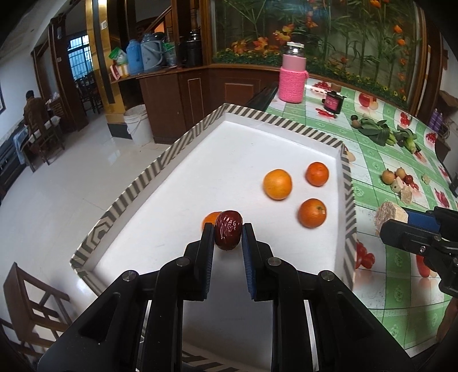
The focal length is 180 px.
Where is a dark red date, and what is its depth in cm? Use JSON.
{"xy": [228, 229], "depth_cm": 11.4}
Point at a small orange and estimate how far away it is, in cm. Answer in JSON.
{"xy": [317, 174], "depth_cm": 20.6}
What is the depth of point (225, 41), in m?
1.035
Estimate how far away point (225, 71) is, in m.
1.146
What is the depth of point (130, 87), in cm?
146.4
